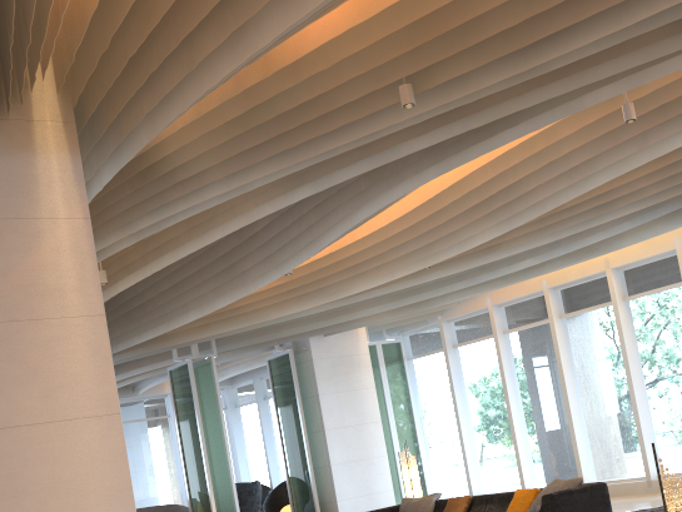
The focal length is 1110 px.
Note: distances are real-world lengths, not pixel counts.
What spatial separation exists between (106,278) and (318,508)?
8928 millimetres

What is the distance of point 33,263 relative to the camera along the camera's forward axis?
686 cm

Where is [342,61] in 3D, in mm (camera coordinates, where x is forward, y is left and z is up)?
(7348, -13, 1248)

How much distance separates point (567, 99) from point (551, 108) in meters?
0.16

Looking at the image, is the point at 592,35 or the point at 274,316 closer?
the point at 592,35

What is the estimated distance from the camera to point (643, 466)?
54.3ft

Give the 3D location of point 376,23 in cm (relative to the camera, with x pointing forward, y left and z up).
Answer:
(695, -22, 142)

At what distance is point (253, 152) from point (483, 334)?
39.6 ft

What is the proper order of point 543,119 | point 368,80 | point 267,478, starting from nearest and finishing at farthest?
1. point 368,80
2. point 543,119
3. point 267,478

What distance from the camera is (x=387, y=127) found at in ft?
25.5

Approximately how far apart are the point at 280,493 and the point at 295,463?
348cm

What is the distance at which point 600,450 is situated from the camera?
690 inches

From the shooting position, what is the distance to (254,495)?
72.0 ft

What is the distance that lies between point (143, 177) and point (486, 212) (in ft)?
14.3

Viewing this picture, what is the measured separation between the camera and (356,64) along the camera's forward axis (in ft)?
23.8

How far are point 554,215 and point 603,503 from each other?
11.3ft

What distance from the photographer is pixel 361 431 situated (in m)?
19.6

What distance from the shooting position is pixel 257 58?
6.44 metres

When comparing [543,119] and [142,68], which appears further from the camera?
[543,119]

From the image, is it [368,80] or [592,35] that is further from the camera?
[368,80]

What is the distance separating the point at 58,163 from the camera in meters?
7.12

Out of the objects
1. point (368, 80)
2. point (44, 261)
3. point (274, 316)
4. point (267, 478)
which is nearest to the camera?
point (44, 261)

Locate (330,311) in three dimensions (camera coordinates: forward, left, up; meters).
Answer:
(17.74, 0.16, -0.88)
